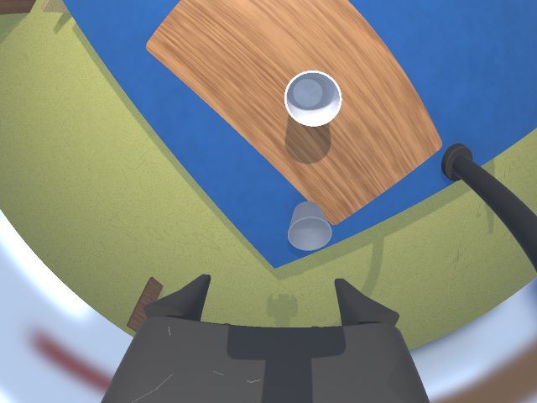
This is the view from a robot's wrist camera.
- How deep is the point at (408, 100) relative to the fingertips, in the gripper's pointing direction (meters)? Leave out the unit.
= 0.320
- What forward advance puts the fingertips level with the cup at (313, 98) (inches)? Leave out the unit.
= 12.9
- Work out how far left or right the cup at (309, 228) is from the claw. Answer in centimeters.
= 7.8 right
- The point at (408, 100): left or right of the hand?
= right
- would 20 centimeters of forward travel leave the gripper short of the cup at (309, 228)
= yes
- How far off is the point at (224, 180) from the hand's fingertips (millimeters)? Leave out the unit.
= 391
